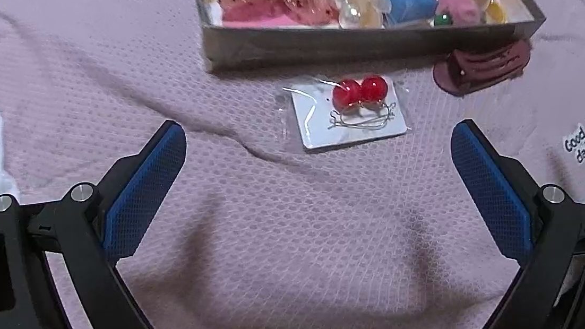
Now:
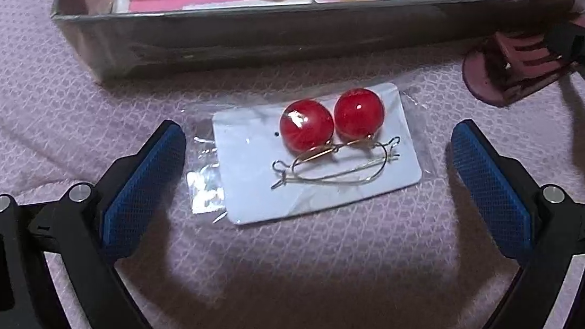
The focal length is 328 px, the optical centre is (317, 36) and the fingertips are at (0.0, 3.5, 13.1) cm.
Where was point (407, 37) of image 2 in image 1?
[398, 51]
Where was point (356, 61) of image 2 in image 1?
[366, 64]
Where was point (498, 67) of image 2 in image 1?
[456, 71]
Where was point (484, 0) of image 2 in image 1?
[445, 30]
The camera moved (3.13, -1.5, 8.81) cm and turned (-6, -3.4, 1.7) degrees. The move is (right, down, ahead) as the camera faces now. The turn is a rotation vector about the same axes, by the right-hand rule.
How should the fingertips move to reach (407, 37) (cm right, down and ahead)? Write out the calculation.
In image 1: (398, 51)
Lens distortion: small
Without the rotation = (398, 51) rotated by (6, 3.4, -1.7) degrees = (419, 14)
Disparity in y = 14 - 37 = -23 px
Pixels from centre = 14 - 36 = -22 px
Depth = (focal length * move down - pixels from centre * move ahead) / disparity = (328 * (-1.5) - (-22) * 8.81) / (-23) = (-492 - (-193.82)) / (-23) = -298.18 / (-23) = 13.0 cm
Right of the camera = (x - centre x) * depth / focal length = (407 - 317) * 13.0 / 328 = 3.6 cm
Down from the camera = (y - centre y) * depth / focal length = (37 - 36) * 13.0 / 328 = 0.0 cm
From the fingertips = (right, down, depth) - fingertips = (3.6, 0.0, 13.0) - (0.0, 3.5, 13.1) = (3.6, -3.5, -0.1) cm
Between the fingers? no
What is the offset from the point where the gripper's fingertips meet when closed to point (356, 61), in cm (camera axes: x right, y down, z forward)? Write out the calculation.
In image 1: (366, 64)
Lens distortion: small
Without the rotation = (366, 64) rotated by (6, 3.4, -1.7) degrees = (386, 28)
Disparity in y = 28 - 61 = -33 px
Pixels from centre = 28 - 36 = -8 px
Depth = (focal length * move down - pixels from centre * move ahead) / disparity = (328 * (-1.5) - (-8) * 8.81) / (-33) = (-492 - (-70.48)) / (-33) = -421.52 / (-33) = 12.8 cm
Right of the camera = (x - centre x) * depth / focal length = (356 - 317) * 12.8 / 328 = 1.5 cm
Down from the camera = (y - centre y) * depth / focal length = (61 - 36) * 12.8 / 328 = 1.0 cm
From the fingertips = (right, down, depth) - fingertips = (1.5, 1.0, 12.8) - (0.0, 3.5, 13.1) = (1.5, -2.5, -0.3) cm
Between the fingers? no
